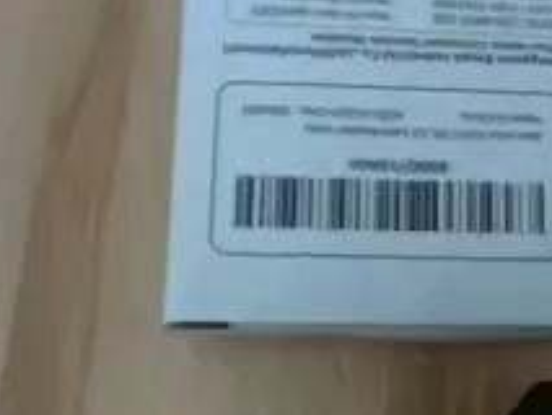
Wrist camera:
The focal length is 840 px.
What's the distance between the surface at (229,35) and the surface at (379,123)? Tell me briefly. 2.1cm
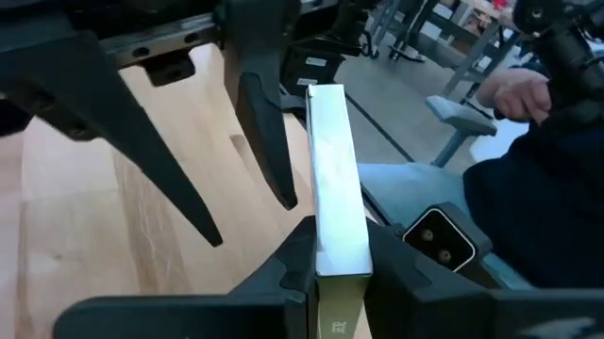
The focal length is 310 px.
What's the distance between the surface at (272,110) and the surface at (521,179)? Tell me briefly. 66.7cm
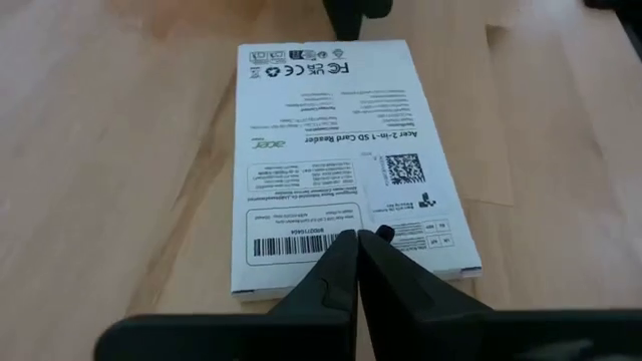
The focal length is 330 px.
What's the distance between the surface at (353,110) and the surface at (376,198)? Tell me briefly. 4.4cm
